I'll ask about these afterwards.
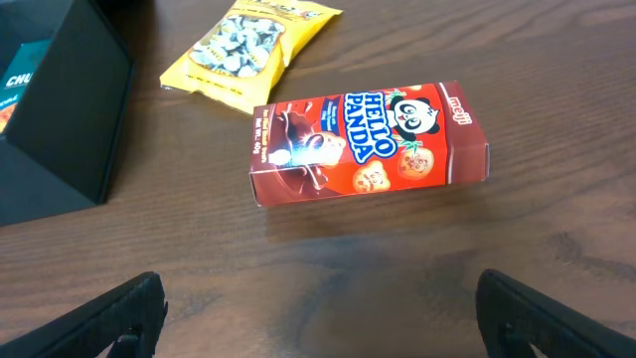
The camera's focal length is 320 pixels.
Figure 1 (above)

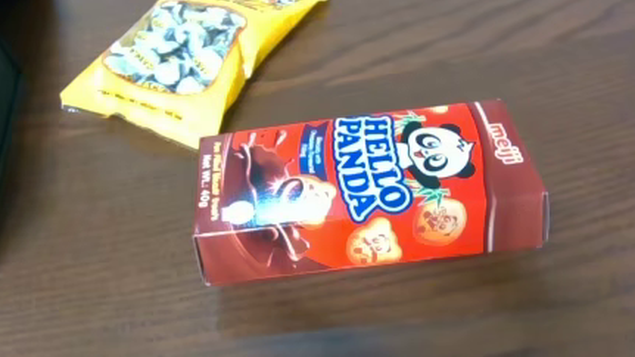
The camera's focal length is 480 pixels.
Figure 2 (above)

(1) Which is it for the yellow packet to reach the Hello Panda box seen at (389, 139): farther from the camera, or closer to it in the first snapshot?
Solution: closer
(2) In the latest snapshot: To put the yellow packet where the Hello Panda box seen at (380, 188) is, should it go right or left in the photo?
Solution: right
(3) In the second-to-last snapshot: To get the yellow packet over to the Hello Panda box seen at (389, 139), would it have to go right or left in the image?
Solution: right
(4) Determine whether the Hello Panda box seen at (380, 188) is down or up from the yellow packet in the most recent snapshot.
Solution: down
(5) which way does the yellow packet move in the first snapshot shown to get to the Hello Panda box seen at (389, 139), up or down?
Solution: down
